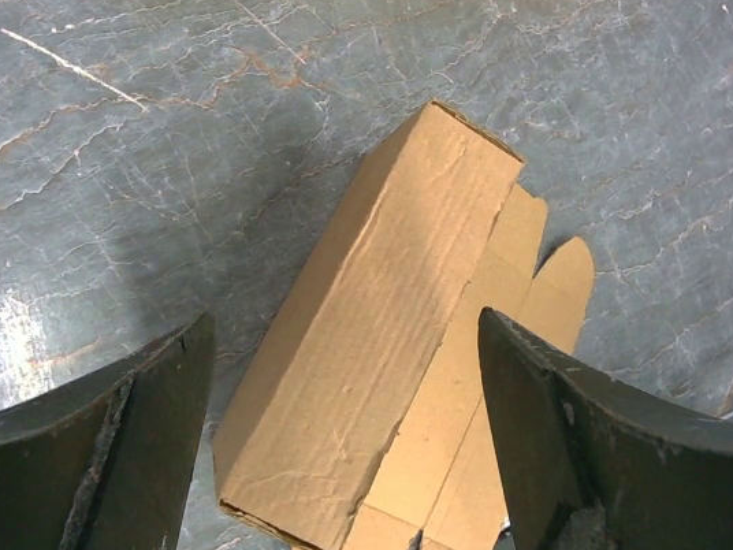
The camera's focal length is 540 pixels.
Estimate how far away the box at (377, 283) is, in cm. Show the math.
True size ≈ 17.8 cm
Opposite edges: (262, 527), (457, 116)
Size in the image = √((457 - 262)² + (527 - 116)²) = 455 px
Distance from the camera = focal length × true size / size in the image = 540 × 17.8 / 455 = 21.1 cm
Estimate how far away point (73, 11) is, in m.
0.25
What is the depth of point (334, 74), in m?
0.30
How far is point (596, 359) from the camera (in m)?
0.38
